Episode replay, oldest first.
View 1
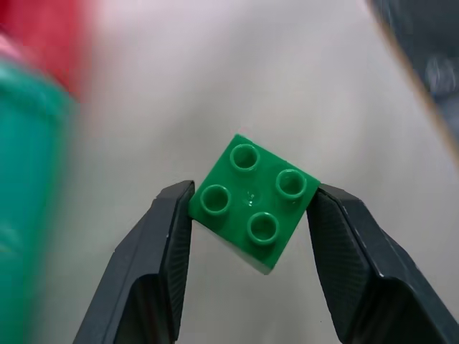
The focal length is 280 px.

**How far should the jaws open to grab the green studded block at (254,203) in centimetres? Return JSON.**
{"value_cm": 3.2}

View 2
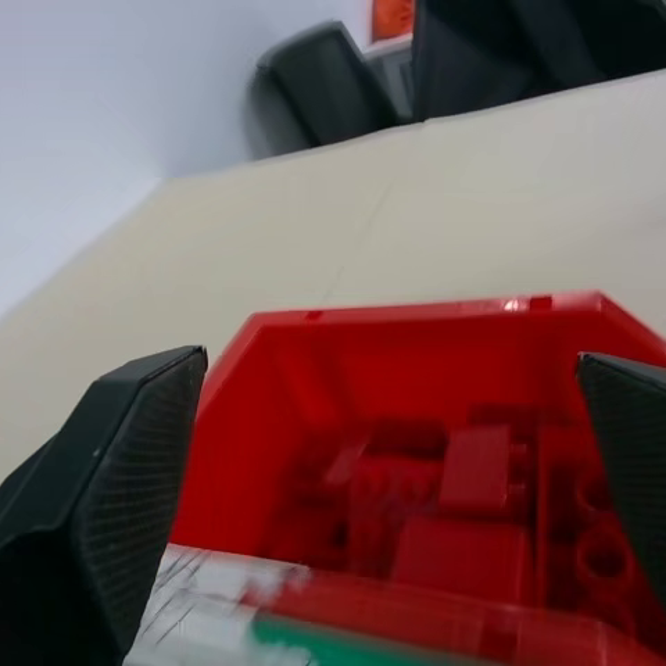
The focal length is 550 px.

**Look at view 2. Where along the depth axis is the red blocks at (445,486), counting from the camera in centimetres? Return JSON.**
{"value_cm": 17.5}

